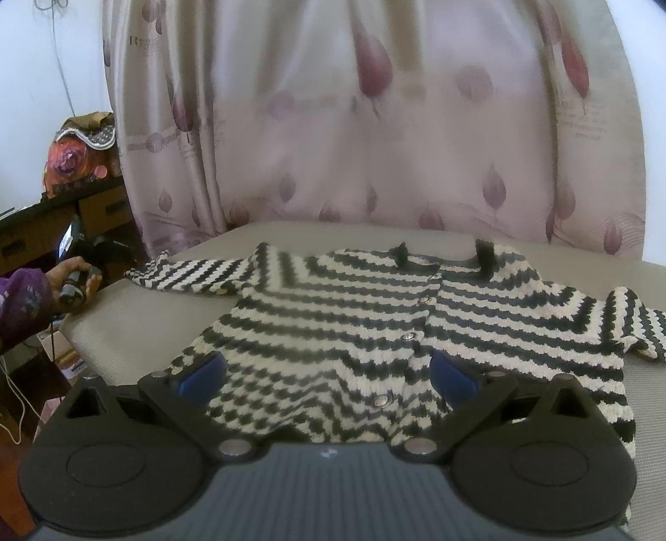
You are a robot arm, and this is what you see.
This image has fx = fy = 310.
Which is nearer in depth, the cardigan at (374, 327) or the spot at (423, 70)?
cardigan at (374, 327)
Compare the depth of the table at (134, 322) and the pale curtain at (374, 123); which is closer to the camera?
table
Please tell me the depth of the spot at (271, 152) as seen from the camera. I need it in inches. Just the number.
30.7
Depth to the spot at (459, 223), please. I need it in inches. Just the number.
25.7
Checking: how far is the spot at (588, 335) from my camera right now in inches? Just the number.
10.4
